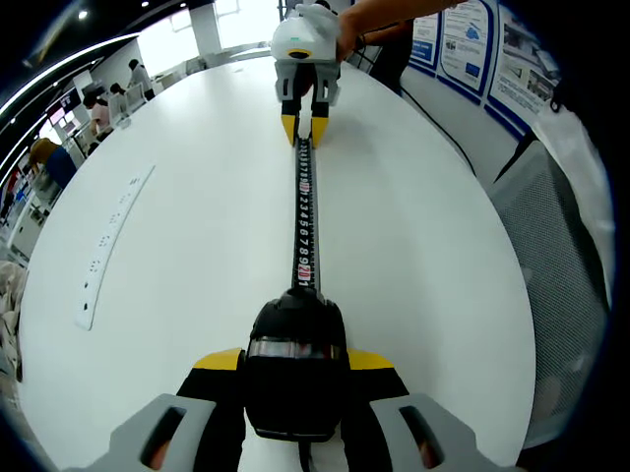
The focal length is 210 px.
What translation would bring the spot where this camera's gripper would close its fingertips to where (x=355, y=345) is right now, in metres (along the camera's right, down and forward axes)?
(0.039, 0.018, 0.033)

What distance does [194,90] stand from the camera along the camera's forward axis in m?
0.606

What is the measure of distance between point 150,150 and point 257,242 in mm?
392

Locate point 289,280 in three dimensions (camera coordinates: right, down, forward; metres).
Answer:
(-0.011, 0.027, 0.179)

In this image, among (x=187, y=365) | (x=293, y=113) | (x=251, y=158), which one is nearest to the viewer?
(x=187, y=365)

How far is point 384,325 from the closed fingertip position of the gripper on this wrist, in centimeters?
7.5

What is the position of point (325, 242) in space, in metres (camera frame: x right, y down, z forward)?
(0.022, -0.006, 0.197)

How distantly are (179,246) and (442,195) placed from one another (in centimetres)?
33.3

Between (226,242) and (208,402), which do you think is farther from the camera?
(226,242)

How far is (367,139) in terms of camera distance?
29.5 cm

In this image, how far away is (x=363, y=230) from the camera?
7.98 inches

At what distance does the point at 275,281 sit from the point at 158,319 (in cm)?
12.4

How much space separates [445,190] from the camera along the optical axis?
235mm

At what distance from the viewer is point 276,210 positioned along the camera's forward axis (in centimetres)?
21.9

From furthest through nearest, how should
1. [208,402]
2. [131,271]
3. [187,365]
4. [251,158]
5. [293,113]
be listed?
[251,158], [293,113], [131,271], [187,365], [208,402]

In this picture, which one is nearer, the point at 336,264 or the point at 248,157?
the point at 336,264

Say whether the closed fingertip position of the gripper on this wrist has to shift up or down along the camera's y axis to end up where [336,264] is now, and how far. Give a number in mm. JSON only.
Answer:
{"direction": "up", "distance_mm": 45}

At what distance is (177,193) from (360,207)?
242mm

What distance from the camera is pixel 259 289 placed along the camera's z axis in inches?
6.91

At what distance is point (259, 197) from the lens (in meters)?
0.231

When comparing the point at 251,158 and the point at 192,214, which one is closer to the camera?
the point at 192,214

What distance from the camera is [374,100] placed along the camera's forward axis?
0.409 m

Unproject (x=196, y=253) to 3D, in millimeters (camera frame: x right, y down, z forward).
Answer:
(-109, 4, 196)

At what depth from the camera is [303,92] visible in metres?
0.244

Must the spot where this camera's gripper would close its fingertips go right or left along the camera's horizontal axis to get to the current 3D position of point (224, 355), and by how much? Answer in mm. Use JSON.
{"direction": "left", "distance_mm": 41}

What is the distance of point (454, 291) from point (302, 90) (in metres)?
0.316

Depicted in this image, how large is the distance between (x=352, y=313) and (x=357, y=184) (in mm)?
153
